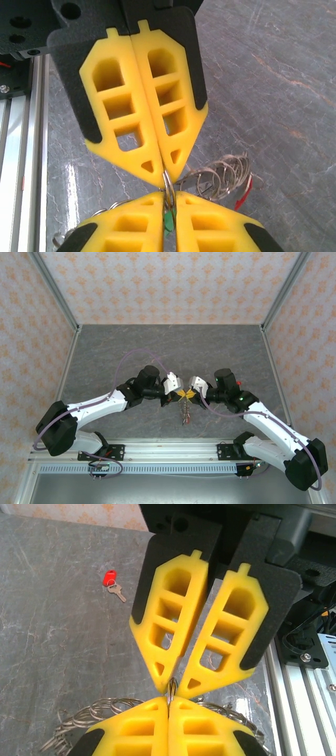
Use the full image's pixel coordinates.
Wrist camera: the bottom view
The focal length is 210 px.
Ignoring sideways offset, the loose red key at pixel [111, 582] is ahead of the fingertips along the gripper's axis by 33cm.
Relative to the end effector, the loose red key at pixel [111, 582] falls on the left.
